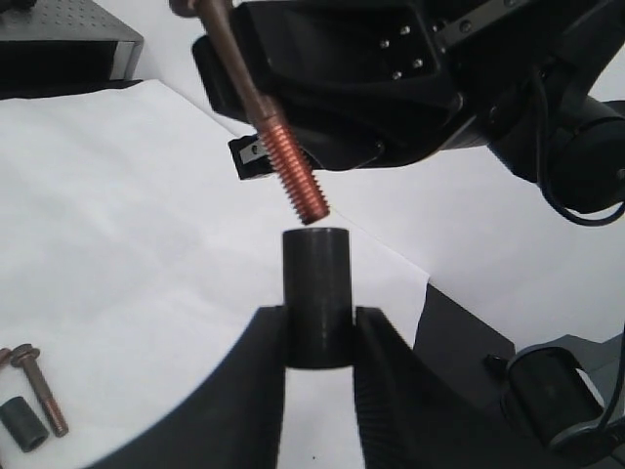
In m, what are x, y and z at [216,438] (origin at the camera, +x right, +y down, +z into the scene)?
(-0.013, 0.030, 0.065)

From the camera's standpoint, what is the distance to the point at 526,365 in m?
0.454

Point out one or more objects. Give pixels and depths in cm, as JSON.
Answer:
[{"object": "loose bolt", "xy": [39, 384], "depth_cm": 35.2}, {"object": "black sleeve", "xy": [317, 294], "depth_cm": 11.8}]

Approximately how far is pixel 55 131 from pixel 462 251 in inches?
24.02

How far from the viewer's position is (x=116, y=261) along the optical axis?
495 millimetres

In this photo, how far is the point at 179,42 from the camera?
0.825 metres

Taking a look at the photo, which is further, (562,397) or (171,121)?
(171,121)

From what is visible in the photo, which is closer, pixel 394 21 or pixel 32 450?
pixel 394 21

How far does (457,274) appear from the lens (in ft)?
2.606

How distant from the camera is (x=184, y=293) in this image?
19.96 inches

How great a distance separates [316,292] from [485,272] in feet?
2.347

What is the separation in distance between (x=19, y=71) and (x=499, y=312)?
79.1 centimetres

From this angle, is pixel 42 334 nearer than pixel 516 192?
Yes

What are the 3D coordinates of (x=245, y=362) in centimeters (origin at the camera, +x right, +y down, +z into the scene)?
(-1.2, 2.7, 8.8)

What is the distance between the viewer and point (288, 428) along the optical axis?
44.1cm

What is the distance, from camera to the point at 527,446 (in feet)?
0.210

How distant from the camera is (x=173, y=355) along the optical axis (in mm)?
442

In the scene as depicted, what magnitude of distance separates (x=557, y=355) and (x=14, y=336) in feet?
1.526
